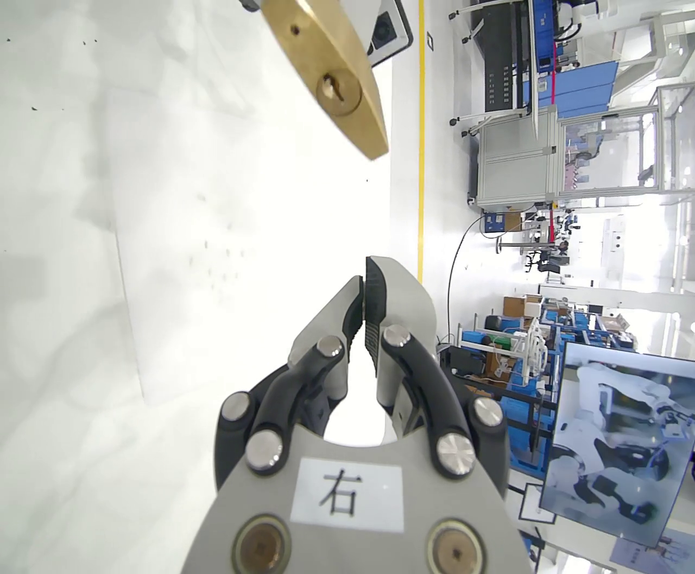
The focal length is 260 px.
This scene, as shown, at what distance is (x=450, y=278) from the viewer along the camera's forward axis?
9.120 ft

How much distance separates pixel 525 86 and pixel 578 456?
3.025 metres

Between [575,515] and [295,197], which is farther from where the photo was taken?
[575,515]

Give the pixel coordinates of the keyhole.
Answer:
[338,93]

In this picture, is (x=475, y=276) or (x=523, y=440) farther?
(x=475, y=276)

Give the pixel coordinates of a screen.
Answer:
[623,444]

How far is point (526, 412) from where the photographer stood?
2165 millimetres

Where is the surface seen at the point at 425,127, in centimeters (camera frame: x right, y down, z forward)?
(63.5, -122.2, 209.9)

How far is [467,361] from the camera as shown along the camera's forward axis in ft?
7.403

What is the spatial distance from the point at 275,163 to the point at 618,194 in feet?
10.375

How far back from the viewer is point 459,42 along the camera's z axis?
248.4 cm

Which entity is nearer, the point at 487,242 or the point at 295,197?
the point at 295,197

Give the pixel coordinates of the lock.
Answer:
(326, 58)

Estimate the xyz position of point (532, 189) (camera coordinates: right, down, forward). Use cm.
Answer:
(187.9, -87.5, 256.9)

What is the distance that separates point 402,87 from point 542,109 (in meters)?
1.643

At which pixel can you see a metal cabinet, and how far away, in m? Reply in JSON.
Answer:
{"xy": [516, 146], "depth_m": 2.594}

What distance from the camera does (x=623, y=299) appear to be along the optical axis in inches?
201.55

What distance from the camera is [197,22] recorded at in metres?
0.244

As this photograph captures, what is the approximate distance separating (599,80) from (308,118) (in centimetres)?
763.4

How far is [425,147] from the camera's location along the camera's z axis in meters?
2.115

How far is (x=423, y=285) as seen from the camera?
7.507ft
